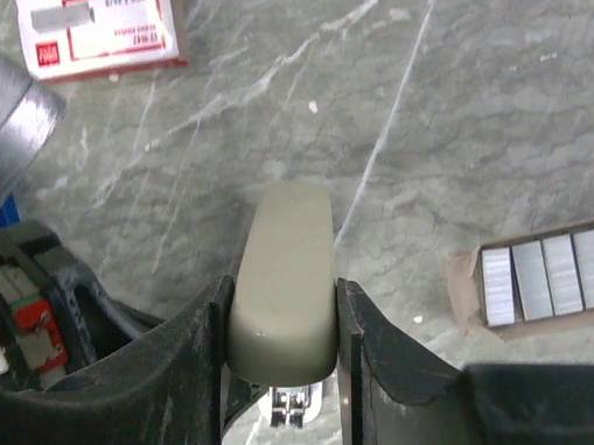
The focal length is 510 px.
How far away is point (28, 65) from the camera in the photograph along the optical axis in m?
0.224

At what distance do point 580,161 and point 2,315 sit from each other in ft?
0.736

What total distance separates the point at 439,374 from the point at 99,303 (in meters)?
0.101

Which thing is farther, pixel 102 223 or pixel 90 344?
pixel 102 223

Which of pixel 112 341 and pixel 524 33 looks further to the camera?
pixel 524 33

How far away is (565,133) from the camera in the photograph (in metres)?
0.219

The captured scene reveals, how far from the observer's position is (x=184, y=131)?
0.774 ft

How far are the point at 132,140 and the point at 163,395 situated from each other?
0.182 metres

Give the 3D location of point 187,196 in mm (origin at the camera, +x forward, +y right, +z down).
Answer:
(238, -51, -12)

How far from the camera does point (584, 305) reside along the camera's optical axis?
22.0 centimetres

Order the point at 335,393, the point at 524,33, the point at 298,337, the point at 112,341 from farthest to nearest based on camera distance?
the point at 335,393 > the point at 524,33 > the point at 112,341 > the point at 298,337

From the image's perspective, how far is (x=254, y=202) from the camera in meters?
0.236

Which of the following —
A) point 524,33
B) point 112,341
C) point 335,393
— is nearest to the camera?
point 112,341

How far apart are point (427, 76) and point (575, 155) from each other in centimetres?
7.4

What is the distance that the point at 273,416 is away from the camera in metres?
0.240

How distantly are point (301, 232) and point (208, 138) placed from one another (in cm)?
9.2

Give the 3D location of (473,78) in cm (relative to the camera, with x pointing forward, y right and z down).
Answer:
(22.1, 7.7, -6.3)

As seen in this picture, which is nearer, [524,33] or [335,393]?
[524,33]

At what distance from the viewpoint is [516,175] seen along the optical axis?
22.3 centimetres

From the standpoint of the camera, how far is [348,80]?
0.227 meters

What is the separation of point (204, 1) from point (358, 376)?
194mm

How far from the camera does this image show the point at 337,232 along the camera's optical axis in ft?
0.765

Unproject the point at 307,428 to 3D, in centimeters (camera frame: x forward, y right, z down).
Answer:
(24.3, 0.5, 10.0)
